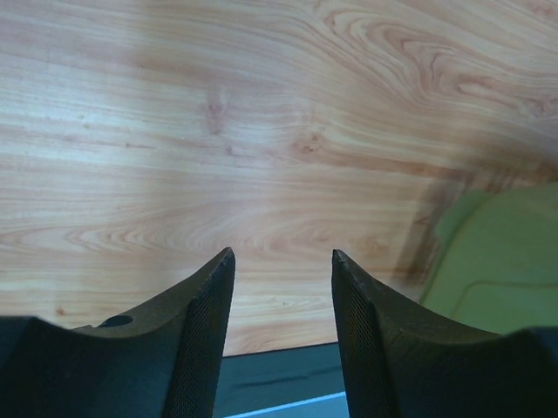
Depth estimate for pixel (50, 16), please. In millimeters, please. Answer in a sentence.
In camera coordinates, pixel (50, 16) has a depth of 199 mm.
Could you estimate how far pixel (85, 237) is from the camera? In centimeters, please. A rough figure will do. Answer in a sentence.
The camera sees pixel (85, 237) at a depth of 27 cm.
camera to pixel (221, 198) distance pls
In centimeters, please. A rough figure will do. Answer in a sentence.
Pixel (221, 198) lies at roughly 30 cm from the camera.
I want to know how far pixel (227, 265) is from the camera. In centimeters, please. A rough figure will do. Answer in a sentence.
The range from the camera to pixel (227, 265) is 12 cm.
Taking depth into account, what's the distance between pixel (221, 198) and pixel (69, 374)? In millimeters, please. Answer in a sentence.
Pixel (221, 198) and pixel (69, 374) are 264 mm apart.
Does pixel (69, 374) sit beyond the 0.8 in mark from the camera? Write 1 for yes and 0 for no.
1
